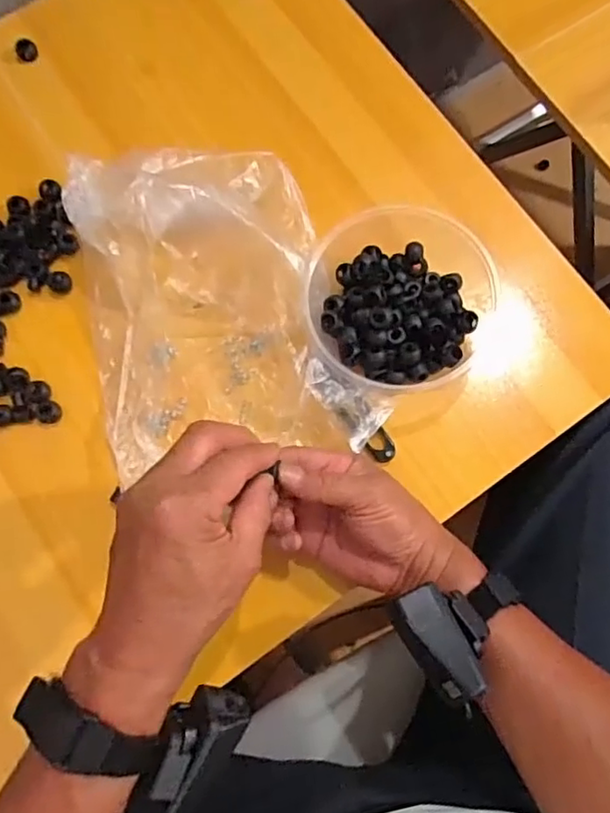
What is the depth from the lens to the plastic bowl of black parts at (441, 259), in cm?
47.7
